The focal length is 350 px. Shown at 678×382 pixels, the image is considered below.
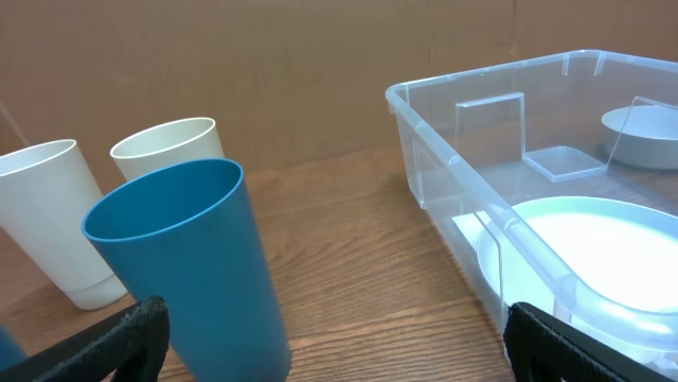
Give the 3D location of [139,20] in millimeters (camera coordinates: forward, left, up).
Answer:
(485, 288, 244)

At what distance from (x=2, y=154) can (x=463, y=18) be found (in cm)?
77.3

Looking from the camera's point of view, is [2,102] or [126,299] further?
[2,102]

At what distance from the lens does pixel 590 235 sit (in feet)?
1.043

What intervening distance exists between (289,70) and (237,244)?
1.372 feet

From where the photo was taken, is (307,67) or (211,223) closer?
(211,223)

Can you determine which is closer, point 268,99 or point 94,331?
point 94,331

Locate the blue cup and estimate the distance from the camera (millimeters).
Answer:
(181, 264), 172 millimeters

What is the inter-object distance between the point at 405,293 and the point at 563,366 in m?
0.252

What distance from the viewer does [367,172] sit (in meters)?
0.545

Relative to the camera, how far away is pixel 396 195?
0.469m

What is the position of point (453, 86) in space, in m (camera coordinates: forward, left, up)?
(0.435, -0.143, 0.134)

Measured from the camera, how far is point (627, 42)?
23.57 inches

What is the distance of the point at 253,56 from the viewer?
20.81 inches

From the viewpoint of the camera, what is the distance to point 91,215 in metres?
0.192

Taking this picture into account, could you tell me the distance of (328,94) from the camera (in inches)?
22.53

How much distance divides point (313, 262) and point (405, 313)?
0.120m

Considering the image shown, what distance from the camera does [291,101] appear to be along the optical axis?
56.9cm
